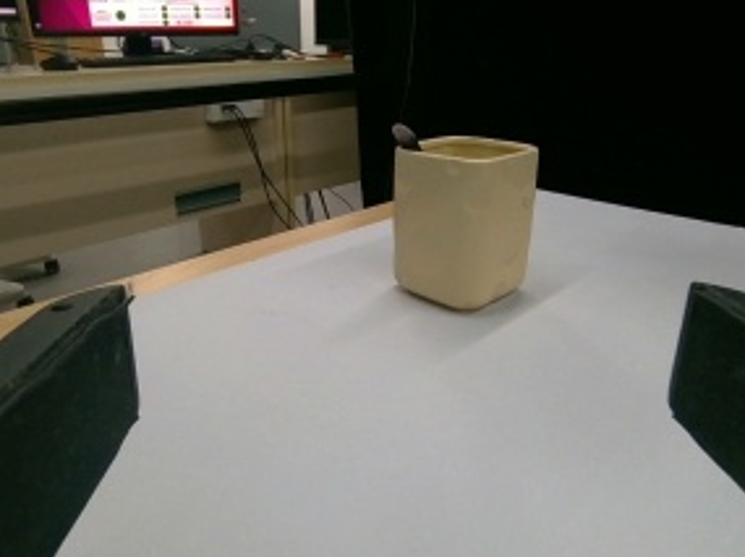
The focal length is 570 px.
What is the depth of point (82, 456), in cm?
7.7
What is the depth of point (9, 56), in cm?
172.6
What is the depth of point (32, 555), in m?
0.07
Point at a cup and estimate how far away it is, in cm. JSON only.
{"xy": [463, 179], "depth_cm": 36.2}
